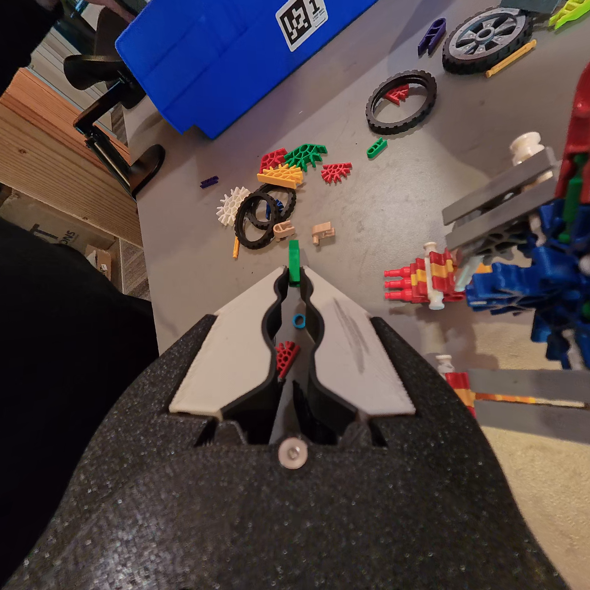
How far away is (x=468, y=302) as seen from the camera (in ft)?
0.219

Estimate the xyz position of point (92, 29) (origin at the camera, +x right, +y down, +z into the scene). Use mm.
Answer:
(-2409, -3166, 2947)

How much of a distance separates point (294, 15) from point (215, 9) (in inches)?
2.63

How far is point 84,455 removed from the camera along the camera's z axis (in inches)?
2.24

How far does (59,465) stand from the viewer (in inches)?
6.79

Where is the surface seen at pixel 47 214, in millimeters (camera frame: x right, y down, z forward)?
(-2068, -671, 2066)

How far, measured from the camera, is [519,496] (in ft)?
0.315

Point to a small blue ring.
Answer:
(298, 321)

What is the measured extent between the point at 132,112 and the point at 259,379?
58.0 centimetres

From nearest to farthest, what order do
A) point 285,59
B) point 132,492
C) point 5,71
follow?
point 132,492 < point 285,59 < point 5,71

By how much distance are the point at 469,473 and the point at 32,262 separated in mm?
326

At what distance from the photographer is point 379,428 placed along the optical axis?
60mm

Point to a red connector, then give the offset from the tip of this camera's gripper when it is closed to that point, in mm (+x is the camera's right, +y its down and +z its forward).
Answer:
[285,357], offset (-6, 55, 5)

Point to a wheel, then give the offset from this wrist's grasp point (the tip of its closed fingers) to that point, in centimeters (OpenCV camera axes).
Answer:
[486,40], offset (11.9, -14.3, 0.1)

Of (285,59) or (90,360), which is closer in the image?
(90,360)

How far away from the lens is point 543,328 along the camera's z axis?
0.064 m

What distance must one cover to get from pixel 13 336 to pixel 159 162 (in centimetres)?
24.9

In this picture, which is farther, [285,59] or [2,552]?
[285,59]

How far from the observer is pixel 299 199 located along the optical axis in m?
0.196

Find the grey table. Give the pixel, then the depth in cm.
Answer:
[366, 207], 16.5 cm

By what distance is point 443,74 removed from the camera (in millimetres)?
169
